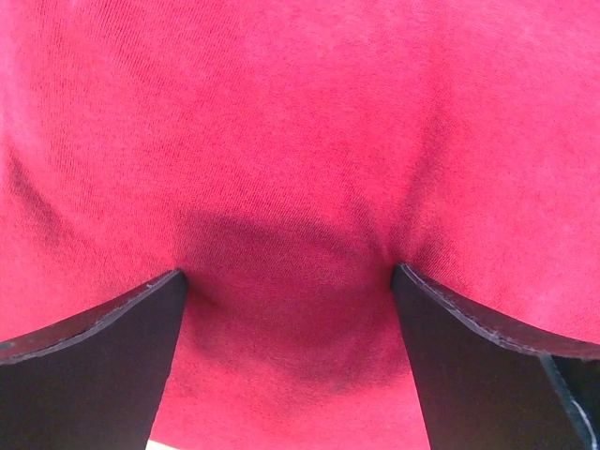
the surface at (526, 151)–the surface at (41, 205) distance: 7 inches
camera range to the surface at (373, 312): 6 inches
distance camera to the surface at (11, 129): 5 inches
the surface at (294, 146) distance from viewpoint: 5 inches
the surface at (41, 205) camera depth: 5 inches
